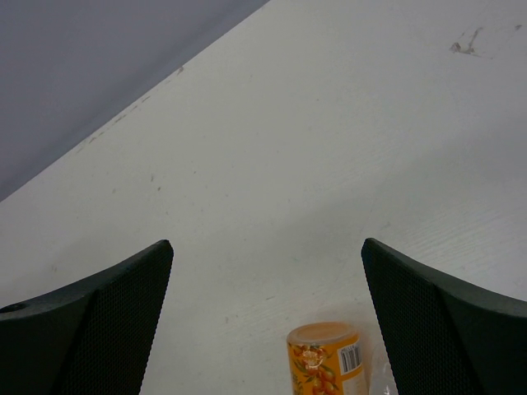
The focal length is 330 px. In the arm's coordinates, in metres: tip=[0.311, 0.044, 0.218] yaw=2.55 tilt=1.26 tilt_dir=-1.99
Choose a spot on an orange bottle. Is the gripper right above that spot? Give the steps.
Orange bottle: pixel (323, 349)
Going straight down, the gripper lands at: (370, 282)
Error right in the picture ≈ -0.026 m
Error up in the picture ≈ -0.057 m
Picture right, in the arm's axes = (cos(yaw), sin(yaw)) = (cos(2.55), sin(2.55)) = (-0.830, 0.558)
Picture up, in the arm's axes = (-sin(yaw), cos(yaw)) = (-0.558, -0.830)
Move = error right * picture right + error up * picture up = -0.026 * (-0.830, 0.558) + (-0.057) * (-0.558, -0.830) = (0.053, 0.033) m
Target = tip + move = (0.311, 0.044) + (0.053, 0.033) = (0.364, 0.077) m
Distance to move = sqrt(0.053^2 + 0.033^2) = 0.062 m
Lined up (within 0.02 m)? 0.062 >= 0.02, so no
